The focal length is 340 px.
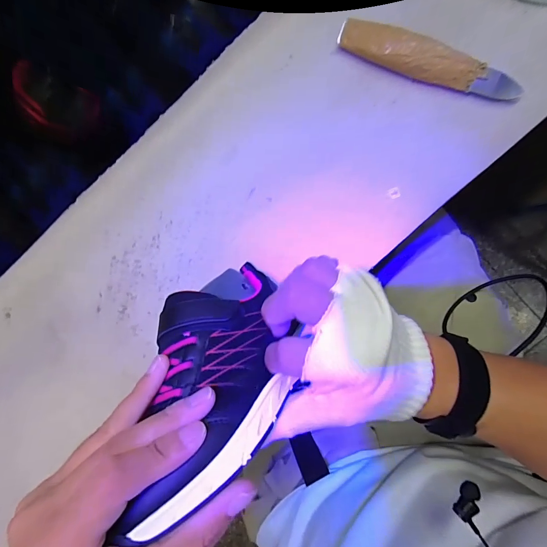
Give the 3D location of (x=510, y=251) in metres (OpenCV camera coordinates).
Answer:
(0.709, -0.065, 1.005)

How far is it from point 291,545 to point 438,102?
472mm

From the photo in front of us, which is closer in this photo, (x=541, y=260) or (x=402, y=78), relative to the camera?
(x=402, y=78)

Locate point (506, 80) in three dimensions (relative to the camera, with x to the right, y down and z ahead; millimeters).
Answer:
(204, -170, 294)

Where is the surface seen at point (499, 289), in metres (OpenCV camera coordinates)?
(0.692, 0.049, 1.026)

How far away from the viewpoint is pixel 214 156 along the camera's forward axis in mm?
342

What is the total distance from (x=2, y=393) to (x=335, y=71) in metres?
0.501

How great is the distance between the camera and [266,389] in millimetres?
220

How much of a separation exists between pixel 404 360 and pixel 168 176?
0.285 m

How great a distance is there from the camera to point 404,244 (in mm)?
508

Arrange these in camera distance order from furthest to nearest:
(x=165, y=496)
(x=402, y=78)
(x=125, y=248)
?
1. (x=125, y=248)
2. (x=402, y=78)
3. (x=165, y=496)

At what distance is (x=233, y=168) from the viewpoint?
340 mm

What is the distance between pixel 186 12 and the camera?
427 mm

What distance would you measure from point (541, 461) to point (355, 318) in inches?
10.07

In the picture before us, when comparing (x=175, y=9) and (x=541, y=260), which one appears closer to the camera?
(x=175, y=9)

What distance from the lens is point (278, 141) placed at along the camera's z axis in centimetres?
33.8

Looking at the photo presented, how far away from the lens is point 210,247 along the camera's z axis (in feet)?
1.135

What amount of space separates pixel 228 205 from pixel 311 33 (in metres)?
0.184

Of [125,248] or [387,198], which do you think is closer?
[387,198]

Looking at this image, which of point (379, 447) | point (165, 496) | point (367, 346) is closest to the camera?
point (165, 496)

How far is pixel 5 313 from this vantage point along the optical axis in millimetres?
373

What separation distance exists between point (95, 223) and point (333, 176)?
0.256 meters

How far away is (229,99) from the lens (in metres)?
0.338
